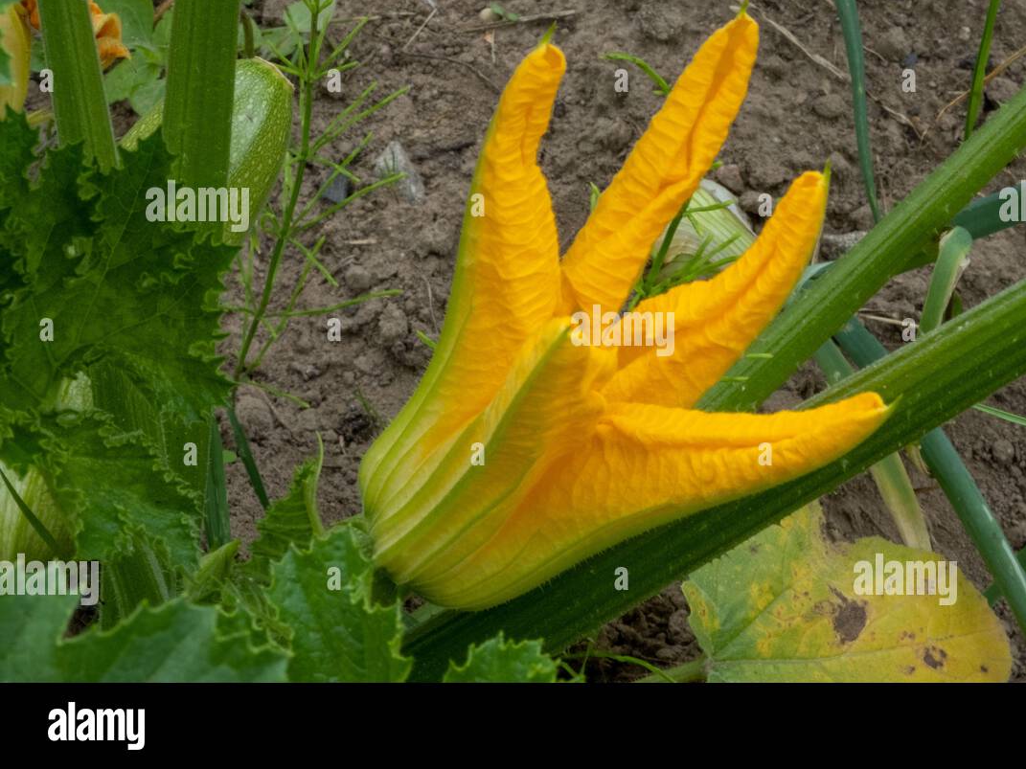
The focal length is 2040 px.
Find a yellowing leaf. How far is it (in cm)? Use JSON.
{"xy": [833, 621], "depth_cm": 55.2}
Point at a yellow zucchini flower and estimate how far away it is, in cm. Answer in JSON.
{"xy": [573, 391], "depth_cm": 41.2}
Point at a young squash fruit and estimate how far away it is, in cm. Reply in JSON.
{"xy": [247, 131], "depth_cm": 58.5}
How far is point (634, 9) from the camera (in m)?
0.712
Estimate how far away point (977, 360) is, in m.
0.440
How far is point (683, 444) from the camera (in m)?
0.424
